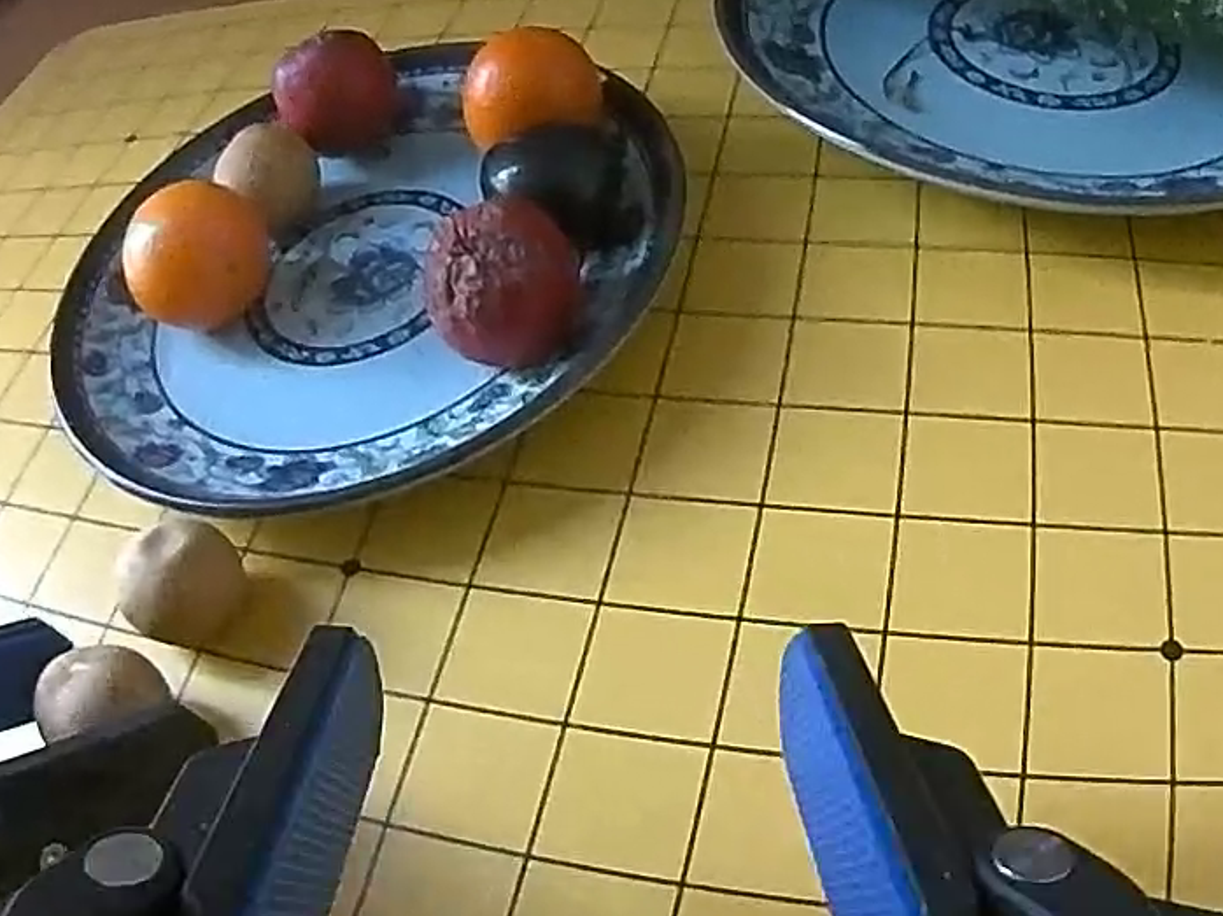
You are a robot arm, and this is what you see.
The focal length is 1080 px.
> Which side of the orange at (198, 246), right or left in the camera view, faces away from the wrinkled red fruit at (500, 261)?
Left
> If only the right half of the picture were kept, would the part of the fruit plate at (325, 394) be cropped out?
Yes
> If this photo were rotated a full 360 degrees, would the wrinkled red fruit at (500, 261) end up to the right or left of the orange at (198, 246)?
Right
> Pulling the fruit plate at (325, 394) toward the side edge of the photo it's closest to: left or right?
Left
